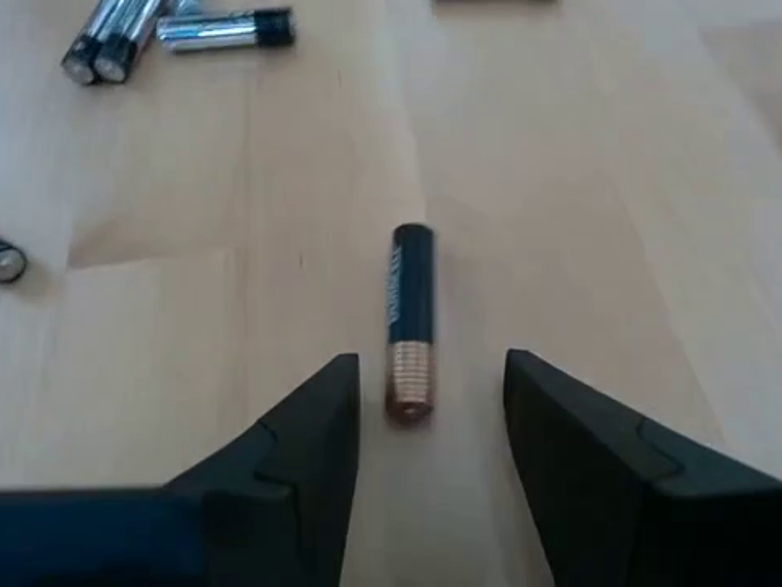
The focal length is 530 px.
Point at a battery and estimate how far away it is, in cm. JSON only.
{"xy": [256, 26], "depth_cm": 16.2}
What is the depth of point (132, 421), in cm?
11.0
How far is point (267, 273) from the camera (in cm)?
12.6
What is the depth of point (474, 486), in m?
0.099
